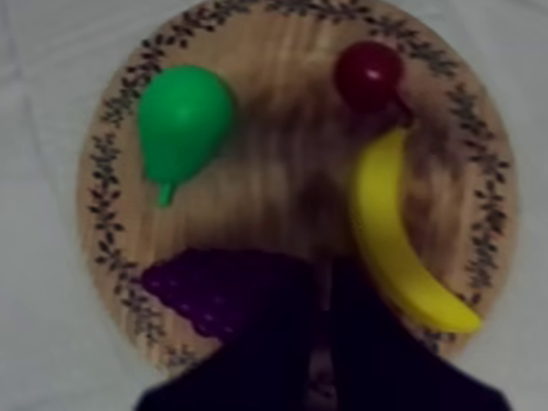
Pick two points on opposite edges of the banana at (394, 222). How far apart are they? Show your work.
Actual size ≈ 12.7 cm
Edges: (364, 149), (440, 332)
Size in pixels = √((440 - 364)² + (332 - 149)²) = 198 px
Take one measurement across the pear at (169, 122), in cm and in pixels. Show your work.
Actual size ≈ 6.1 cm
Edges: (140, 95), (210, 160)
Size in pixels = √((210 - 140)² + (160 - 95)²) = 96 px
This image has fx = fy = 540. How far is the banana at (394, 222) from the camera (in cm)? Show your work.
Depth = focal length × actual size / size in pixels = 540 × 12.7 / 198 = 34.6 cm
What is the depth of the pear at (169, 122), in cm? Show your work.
Depth = focal length × actual size / size in pixels = 540 × 6.1 / 96 = 34.3 cm
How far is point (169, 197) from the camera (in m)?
0.350
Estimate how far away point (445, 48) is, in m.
0.385
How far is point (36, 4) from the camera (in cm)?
37.1
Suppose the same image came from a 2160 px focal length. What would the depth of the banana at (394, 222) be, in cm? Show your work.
Depth = focal length × actual size / size in pixels = 2160 × 12.7 / 198 = 138.5 cm
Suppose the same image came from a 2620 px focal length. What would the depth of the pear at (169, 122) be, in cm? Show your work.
Depth = focal length × actual size / size in pixels = 2620 × 6.1 / 96 = 166.5 cm
